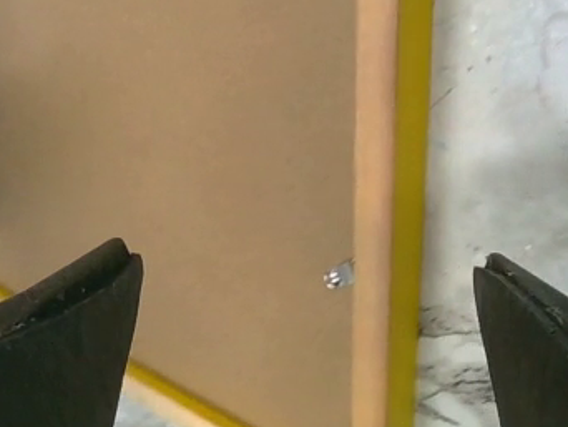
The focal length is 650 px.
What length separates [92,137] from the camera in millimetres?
334

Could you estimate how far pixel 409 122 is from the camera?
0.651 feet

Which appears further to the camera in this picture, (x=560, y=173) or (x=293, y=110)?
(x=293, y=110)

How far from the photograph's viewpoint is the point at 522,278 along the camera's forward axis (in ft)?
0.402

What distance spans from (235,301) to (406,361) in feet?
0.306

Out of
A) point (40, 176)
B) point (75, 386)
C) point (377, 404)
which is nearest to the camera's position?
point (75, 386)

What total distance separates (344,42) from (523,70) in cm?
6.3

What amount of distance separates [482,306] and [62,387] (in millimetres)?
87

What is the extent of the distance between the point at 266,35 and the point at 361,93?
58 millimetres

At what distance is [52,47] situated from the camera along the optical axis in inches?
13.18

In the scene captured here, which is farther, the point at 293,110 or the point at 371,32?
the point at 293,110

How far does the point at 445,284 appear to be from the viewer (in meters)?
0.219

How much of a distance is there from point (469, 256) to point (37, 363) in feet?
0.469

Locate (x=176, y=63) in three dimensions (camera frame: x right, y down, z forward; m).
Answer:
(-0.045, -0.063, 0.276)

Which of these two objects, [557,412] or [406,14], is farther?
[406,14]

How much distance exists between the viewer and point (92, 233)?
0.362m

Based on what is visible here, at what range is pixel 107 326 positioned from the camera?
143 millimetres

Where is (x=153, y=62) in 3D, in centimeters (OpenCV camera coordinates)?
(-5.6, -6.6, 28.6)

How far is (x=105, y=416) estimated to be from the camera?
0.472 feet

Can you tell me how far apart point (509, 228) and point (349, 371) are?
0.311 feet

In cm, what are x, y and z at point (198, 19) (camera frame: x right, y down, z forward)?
(-3.4, -7.8, 26.0)

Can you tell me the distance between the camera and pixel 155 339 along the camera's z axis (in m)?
0.351

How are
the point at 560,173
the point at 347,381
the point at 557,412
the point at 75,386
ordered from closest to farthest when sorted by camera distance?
the point at 557,412
the point at 75,386
the point at 560,173
the point at 347,381
